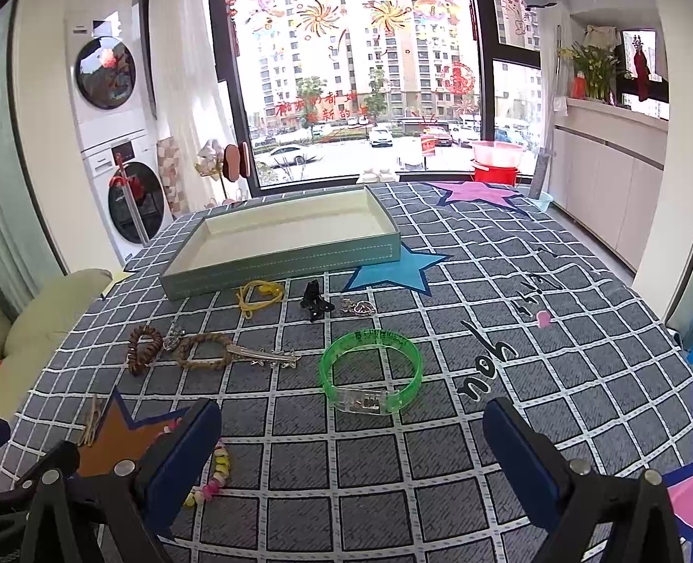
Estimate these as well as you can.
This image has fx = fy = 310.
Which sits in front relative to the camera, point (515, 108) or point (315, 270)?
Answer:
point (315, 270)
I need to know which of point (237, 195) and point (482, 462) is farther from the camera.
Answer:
point (237, 195)
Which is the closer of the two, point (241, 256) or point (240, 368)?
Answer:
point (240, 368)
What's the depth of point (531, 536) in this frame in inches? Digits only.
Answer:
4.0
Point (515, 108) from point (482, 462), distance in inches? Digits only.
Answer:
96.5
